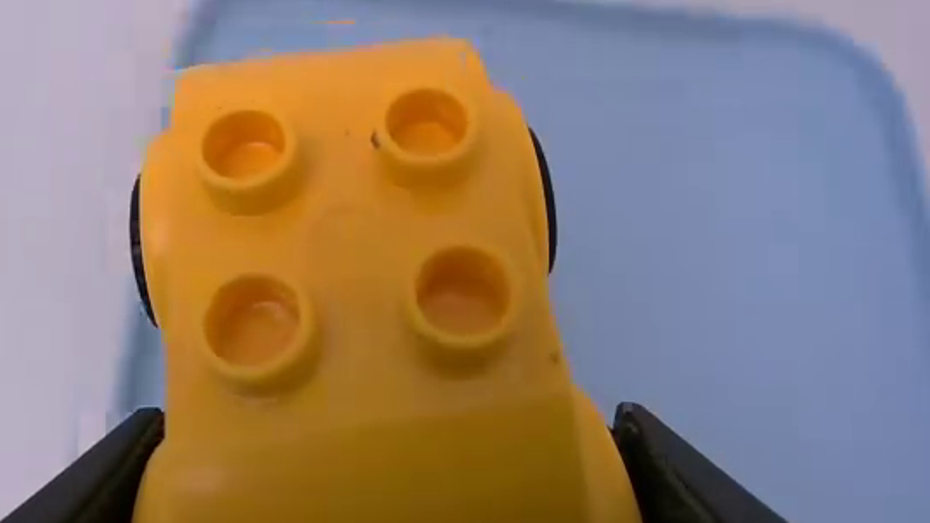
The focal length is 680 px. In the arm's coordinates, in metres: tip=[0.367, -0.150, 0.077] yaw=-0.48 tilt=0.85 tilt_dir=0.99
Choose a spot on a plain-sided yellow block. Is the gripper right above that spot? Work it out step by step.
Plain-sided yellow block: pixel (385, 440)
Spot straight below the gripper: (389, 447)
Offset right in the picture: about -0.003 m
Offset up in the picture: about 0.000 m
Picture right, in the arm's axes = (cos(yaw), sin(yaw)) = (cos(-0.48), sin(-0.48)) = (0.887, -0.462)
Picture up, in the arm's axes = (-sin(yaw), cos(yaw)) = (0.462, 0.887)
Move = offset right * picture right + offset up * picture up = -0.003 * (0.887, -0.462) + 0.000 * (0.462, 0.887) = (-0.003, 0.001) m
Target = tip + move = (0.367, -0.150) + (-0.003, 0.001) = (0.364, -0.149) m
Length of the move = sqrt((-0.003)^2 + 0.001^2) = 0.003 m
Lined up (within 0.02 m)? 0.003 < 0.02, so yes
